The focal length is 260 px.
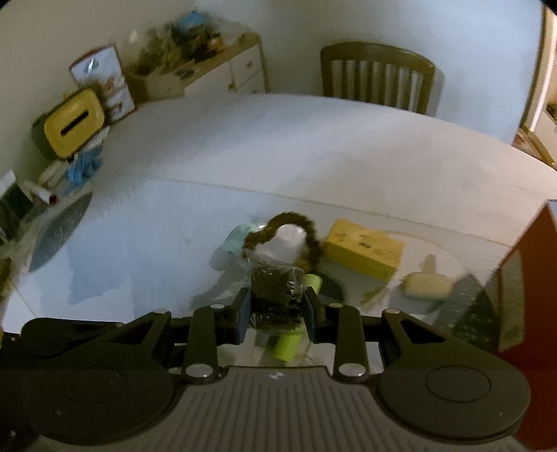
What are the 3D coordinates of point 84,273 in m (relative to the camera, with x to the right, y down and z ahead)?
(-0.258, 0.055, 0.277)

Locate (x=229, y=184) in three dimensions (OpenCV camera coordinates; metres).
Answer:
(-0.063, -0.065, 0.344)

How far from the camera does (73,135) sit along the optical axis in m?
0.473

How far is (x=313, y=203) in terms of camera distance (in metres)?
0.305

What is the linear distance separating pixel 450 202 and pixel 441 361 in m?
0.301

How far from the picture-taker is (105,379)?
4.3 centimetres

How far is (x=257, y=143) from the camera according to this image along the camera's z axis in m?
0.400

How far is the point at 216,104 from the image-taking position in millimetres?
526

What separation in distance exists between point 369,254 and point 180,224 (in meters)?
0.222

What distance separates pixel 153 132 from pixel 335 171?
1.325ft

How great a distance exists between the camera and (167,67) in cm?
75.5

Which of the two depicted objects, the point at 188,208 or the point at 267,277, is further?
the point at 188,208

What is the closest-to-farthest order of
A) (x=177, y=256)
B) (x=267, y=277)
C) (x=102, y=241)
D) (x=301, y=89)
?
(x=267, y=277), (x=177, y=256), (x=102, y=241), (x=301, y=89)

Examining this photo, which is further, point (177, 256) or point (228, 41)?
point (228, 41)

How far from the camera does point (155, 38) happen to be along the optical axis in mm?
717

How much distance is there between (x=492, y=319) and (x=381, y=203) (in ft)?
0.619

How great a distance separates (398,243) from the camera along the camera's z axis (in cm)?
22.0

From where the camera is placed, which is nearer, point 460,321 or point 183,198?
point 460,321

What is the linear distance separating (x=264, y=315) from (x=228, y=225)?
18.1 centimetres

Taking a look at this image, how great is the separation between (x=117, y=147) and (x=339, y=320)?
0.592 m

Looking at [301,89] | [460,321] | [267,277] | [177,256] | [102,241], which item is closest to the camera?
[267,277]

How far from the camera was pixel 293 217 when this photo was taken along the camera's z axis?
23.4cm

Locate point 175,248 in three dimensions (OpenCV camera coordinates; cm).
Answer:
(-11.6, 1.8, 28.6)
